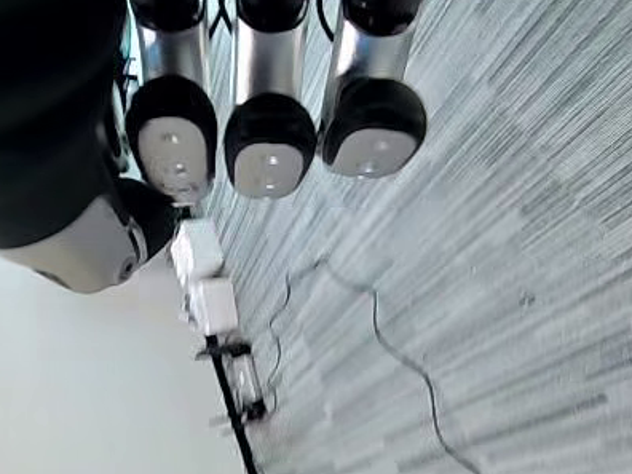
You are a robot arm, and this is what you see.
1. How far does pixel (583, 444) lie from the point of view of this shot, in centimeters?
106.5 centimeters.
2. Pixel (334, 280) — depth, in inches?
69.9 inches.
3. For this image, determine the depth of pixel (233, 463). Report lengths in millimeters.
2517 millimeters.
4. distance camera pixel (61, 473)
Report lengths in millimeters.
2034 millimeters.
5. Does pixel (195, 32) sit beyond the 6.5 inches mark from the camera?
No.
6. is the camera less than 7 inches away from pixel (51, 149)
Yes.
